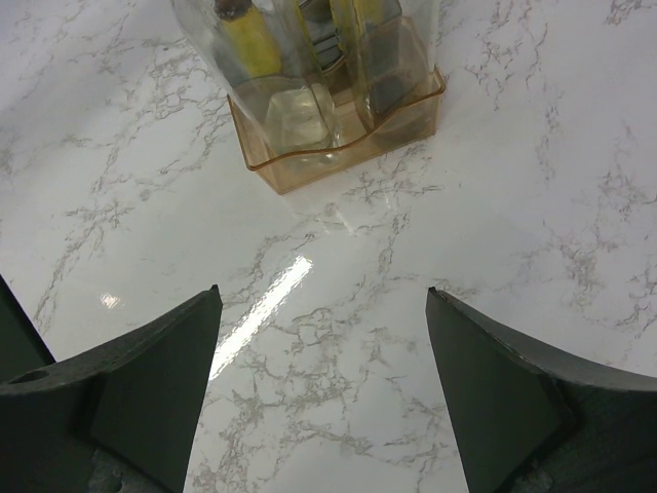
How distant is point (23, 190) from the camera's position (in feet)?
1.451

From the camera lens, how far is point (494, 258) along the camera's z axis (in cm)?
31.6

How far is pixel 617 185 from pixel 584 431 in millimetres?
322

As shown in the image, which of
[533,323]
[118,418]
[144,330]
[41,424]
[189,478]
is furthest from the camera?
[189,478]

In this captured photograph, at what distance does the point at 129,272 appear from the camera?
15.15 inches

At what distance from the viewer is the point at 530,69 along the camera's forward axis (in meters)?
0.351

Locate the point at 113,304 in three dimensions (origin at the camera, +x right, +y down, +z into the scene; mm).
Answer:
(-203, 54, 379)

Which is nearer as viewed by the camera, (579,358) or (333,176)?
(579,358)

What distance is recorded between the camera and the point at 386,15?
0.244m

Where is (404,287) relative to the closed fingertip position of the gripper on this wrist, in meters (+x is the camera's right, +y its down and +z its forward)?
(0.065, 0.011, 0.176)

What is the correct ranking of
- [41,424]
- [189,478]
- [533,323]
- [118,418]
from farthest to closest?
1. [189,478]
2. [533,323]
3. [118,418]
4. [41,424]

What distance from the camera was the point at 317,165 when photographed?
344 millimetres

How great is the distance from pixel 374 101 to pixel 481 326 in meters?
0.231

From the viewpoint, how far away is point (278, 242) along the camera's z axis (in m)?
0.359

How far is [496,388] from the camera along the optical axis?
9.0 cm

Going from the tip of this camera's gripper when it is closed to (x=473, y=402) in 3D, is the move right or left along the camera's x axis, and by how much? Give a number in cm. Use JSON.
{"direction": "right", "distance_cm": 4.0}

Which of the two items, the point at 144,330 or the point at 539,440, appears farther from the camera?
the point at 144,330

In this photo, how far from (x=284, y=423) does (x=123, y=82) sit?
405 mm

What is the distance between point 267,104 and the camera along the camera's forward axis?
0.995 ft

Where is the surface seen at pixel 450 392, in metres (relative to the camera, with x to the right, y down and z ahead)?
(0.038, 0.045, 0.124)

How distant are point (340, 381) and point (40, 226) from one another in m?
0.357

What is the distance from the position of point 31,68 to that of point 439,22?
1.598ft

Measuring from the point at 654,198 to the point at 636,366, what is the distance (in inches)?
4.99

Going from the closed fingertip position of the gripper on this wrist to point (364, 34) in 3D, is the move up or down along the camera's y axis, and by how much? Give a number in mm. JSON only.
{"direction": "up", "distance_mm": 155}

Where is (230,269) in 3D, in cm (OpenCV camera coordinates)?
(-8.7, 2.0, 36.3)

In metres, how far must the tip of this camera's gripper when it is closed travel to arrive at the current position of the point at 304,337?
0.191
